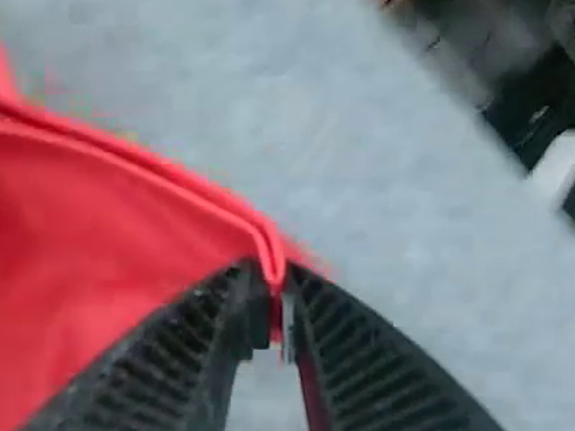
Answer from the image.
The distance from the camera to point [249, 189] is 0.371 metres.
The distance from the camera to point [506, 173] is 0.444 metres.
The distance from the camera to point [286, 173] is 0.382 metres.
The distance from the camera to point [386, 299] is 0.390 metres.
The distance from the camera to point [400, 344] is 0.106 metres.
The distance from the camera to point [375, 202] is 0.401 metres.
